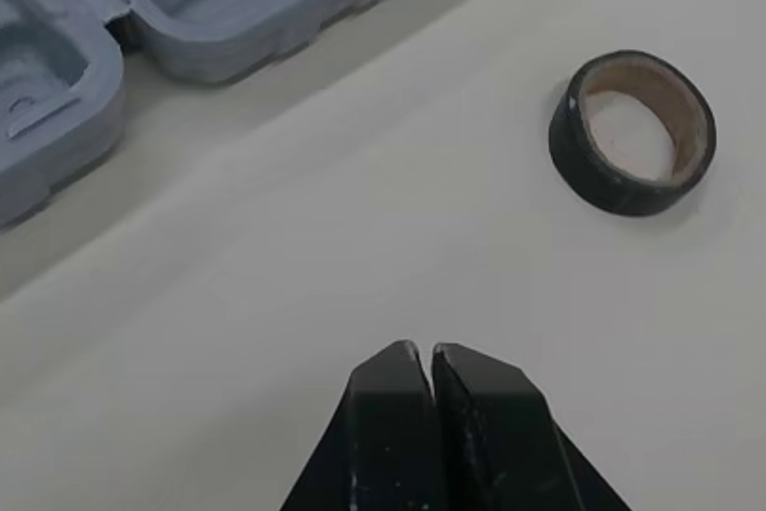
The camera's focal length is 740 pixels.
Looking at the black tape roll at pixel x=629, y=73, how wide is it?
3.9 centimeters
